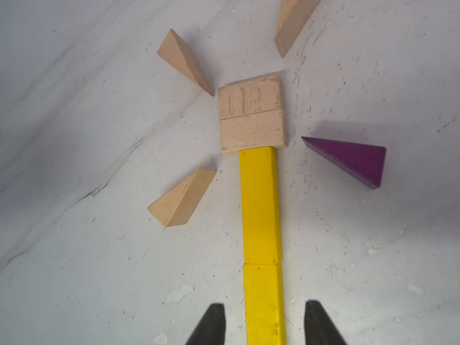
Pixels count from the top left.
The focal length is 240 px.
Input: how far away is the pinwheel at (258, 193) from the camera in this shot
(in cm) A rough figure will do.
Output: Approx. 21 cm
